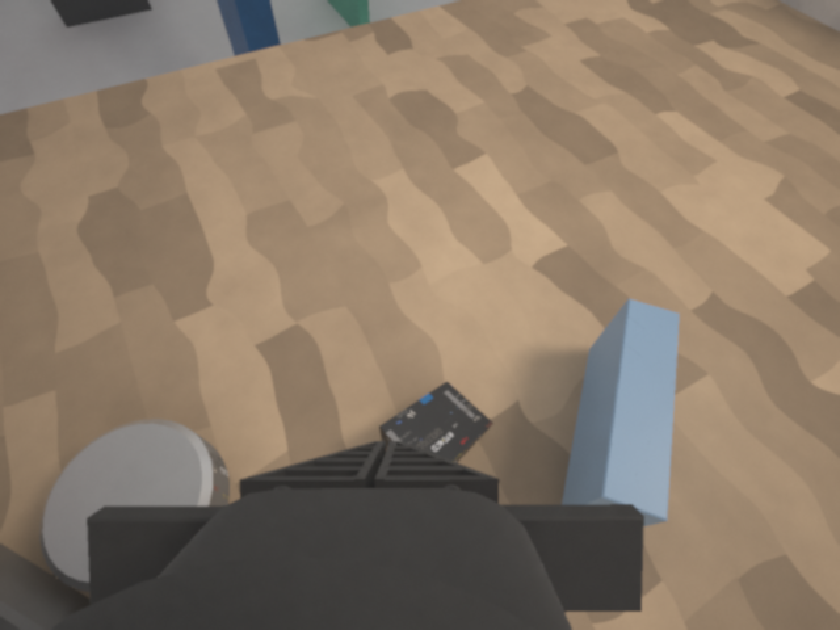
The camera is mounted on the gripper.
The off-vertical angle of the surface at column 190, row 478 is 90 deg.
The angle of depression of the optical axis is 59 deg.
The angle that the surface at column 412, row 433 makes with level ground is 31 deg.
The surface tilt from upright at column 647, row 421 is 90 deg.
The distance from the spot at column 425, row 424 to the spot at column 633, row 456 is 11.2cm.
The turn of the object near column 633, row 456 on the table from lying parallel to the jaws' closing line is 70 deg.
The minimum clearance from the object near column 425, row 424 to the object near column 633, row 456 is 5.1cm.
